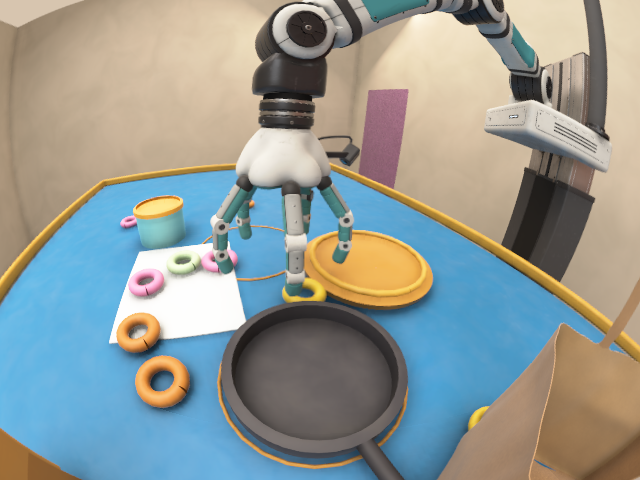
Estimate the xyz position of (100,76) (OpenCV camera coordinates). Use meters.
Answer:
(-1.963, -1.463, 1.214)

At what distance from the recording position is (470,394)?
0.636ft

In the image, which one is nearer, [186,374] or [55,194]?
[186,374]

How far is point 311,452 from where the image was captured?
0.429 ft

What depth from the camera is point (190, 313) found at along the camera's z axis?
0.884 feet

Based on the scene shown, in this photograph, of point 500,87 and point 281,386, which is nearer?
point 281,386

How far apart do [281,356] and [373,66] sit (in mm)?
2718

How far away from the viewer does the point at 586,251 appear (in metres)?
0.773

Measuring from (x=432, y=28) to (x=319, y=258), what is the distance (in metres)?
2.194

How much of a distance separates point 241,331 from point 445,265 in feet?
1.271

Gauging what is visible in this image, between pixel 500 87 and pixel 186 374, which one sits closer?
pixel 186 374

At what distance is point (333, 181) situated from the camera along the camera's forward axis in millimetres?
937

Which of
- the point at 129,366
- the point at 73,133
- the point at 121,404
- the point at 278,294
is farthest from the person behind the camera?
the point at 73,133

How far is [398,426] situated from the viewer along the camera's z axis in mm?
171

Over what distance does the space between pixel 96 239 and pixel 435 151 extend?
203.0 centimetres

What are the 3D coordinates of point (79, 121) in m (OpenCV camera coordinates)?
(-2.207, -1.087, 1.290)

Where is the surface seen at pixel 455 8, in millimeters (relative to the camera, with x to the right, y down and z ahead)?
(214, -366, 222)

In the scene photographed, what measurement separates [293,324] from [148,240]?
1.062 feet

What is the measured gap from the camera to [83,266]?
305 mm

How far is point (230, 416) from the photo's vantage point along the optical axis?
0.552 feet

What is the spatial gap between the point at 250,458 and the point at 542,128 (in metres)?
0.677

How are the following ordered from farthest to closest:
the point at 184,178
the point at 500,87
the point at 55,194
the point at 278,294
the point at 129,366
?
the point at 55,194 → the point at 500,87 → the point at 184,178 → the point at 278,294 → the point at 129,366

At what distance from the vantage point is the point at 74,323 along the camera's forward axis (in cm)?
20.1
